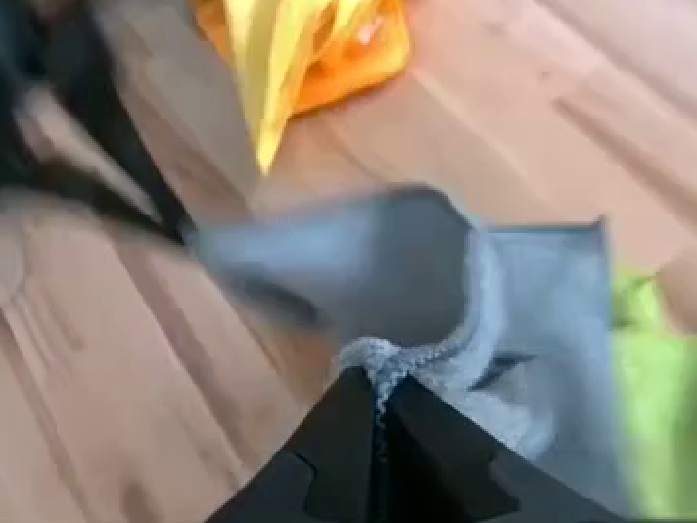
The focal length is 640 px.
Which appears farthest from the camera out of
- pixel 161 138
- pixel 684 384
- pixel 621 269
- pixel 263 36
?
pixel 161 138

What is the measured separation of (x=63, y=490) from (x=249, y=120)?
24.4cm

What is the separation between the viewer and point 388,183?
380mm

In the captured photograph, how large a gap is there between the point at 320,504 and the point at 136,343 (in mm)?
342

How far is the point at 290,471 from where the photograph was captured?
6.8cm

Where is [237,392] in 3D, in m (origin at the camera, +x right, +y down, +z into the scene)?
(-0.063, 0.074, 0.354)

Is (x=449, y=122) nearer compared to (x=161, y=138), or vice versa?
(x=449, y=122)

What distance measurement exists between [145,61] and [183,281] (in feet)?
0.577

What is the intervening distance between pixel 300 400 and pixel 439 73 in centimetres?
21.5

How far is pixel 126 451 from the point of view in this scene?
0.356 meters

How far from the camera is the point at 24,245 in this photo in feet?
1.386

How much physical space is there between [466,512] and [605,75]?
1.193 ft

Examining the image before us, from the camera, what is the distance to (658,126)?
0.356 meters

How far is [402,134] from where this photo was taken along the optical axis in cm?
38.9

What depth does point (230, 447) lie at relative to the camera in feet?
1.129

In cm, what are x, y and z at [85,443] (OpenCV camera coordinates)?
(-15.6, 10.8, 36.3)

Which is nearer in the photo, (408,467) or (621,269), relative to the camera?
(408,467)

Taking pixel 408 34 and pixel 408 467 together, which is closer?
pixel 408 467

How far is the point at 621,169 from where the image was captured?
0.352m

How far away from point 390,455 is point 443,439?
0.043ft

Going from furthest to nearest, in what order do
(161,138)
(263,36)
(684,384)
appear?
(161,138) > (263,36) > (684,384)

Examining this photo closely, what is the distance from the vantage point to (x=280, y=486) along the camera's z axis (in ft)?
0.210

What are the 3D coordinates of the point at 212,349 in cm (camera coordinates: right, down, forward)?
(-8.0, 5.2, 36.6)
